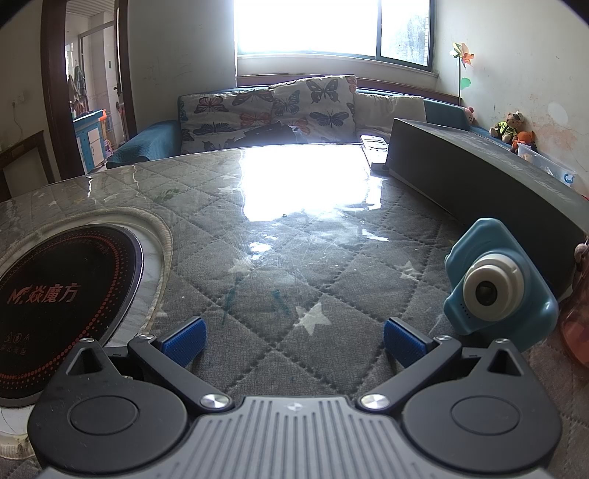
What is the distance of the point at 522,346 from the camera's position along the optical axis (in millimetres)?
115

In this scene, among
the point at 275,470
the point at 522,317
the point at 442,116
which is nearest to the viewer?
the point at 275,470

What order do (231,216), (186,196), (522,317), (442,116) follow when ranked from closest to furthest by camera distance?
1. (522,317)
2. (231,216)
3. (186,196)
4. (442,116)

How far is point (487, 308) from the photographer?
12.0 centimetres

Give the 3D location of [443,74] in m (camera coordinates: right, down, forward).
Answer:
(1.681, -2.043, 2.257)

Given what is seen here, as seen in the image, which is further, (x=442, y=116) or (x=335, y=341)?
(x=442, y=116)

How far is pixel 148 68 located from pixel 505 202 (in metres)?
2.321

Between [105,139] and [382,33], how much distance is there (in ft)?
12.469

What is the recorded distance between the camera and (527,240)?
7.00 inches

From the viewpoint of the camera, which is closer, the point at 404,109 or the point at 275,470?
the point at 275,470

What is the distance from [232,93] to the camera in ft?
5.141

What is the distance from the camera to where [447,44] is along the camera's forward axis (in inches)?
77.30

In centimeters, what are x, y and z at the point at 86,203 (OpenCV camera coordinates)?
(-32.9, -8.4, 33.7)

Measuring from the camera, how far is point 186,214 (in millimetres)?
292

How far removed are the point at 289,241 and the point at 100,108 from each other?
464.0 centimetres

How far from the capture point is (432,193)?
304 millimetres

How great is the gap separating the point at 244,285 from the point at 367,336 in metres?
0.097

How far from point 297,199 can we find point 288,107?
1616 millimetres

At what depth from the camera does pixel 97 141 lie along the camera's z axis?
264.3cm

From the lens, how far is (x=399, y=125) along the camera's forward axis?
1.075 ft

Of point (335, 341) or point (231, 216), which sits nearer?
point (335, 341)

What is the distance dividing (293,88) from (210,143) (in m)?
0.672

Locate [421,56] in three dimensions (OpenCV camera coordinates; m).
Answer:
(1.510, -2.368, 2.356)
